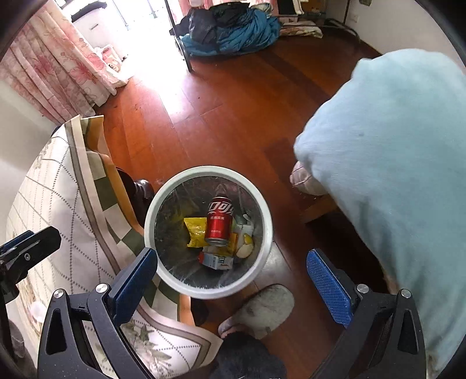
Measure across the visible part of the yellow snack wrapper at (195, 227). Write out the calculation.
Real span: about 7.7 cm
Edge pixels: (195, 217), (196, 247)
Span in the image = sqrt((196 - 195)^2 + (247 - 217)^2) = 30 px
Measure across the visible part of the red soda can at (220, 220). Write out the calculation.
Real span: about 5.9 cm
Edge pixels: (206, 218), (232, 222)
Span in the image = sqrt((232 - 206)^2 + (222 - 218)^2) = 26 px
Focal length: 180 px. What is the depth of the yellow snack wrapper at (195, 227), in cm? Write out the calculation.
Distance = focal length * real span / span in the image = 180 * 7.7 / 30 = 46.2 cm
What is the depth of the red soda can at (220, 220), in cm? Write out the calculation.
Distance = focal length * real span / span in the image = 180 * 5.9 / 26 = 40.8 cm
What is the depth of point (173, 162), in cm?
66.5
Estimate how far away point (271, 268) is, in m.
0.52
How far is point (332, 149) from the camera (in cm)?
13.4
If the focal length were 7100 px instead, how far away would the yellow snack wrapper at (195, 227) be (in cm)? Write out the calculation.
Distance = focal length * real span / span in the image = 7100 * 7.7 / 30 = 1822.3 cm
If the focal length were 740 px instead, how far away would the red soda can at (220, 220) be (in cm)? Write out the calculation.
Distance = focal length * real span / span in the image = 740 * 5.9 / 26 = 167.9 cm
